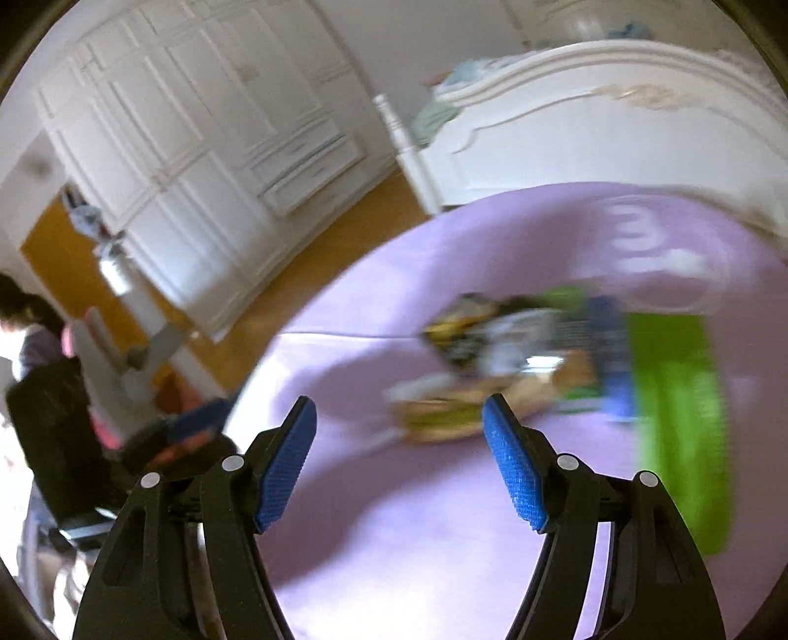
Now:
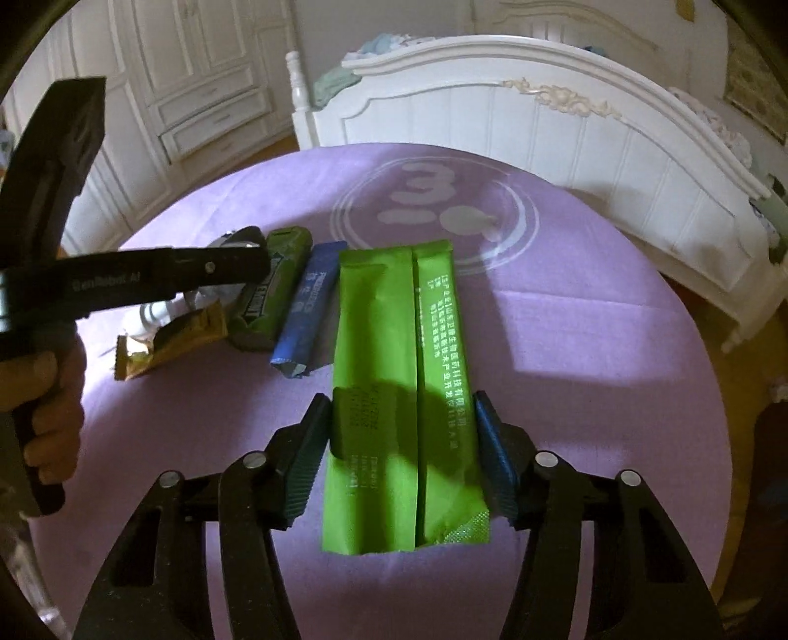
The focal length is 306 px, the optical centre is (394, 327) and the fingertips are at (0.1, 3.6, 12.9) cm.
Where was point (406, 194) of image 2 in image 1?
[626, 240]
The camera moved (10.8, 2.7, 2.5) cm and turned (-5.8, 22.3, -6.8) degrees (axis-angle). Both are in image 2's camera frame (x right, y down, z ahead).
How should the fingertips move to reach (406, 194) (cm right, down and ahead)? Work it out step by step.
In image 1: (626, 240)
Lens distortion: too large to triangulate
Estimated depth ~ 22.1 cm
Right of the camera ~ 0.9 cm
Down from the camera ~ -10.3 cm
From the fingertips = (right, down, depth) - fingertips = (0.9, -10.3, 22.1) - (0.1, 3.6, 12.9) = (0.8, -13.9, 9.2) cm
Between the fingers? no
